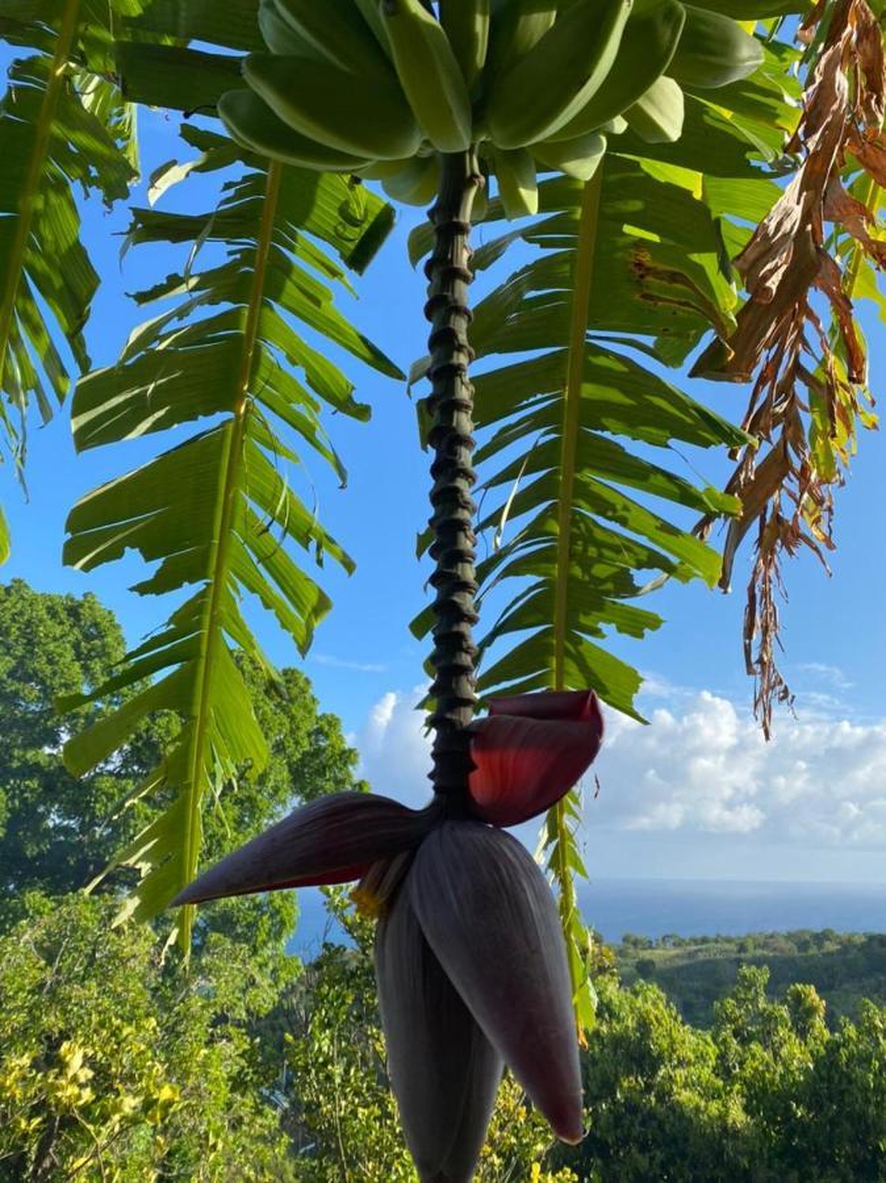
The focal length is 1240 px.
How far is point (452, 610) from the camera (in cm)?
73.2
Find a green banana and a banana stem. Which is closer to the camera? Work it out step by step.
Green banana: pixel (335, 105), depth: about 84.3 cm
Banana stem: pixel (451, 476), depth: about 74.1 cm
Comparison: 74.1 < 84.3
Answer: banana stem
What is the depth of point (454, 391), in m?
0.750
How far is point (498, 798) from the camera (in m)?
0.731
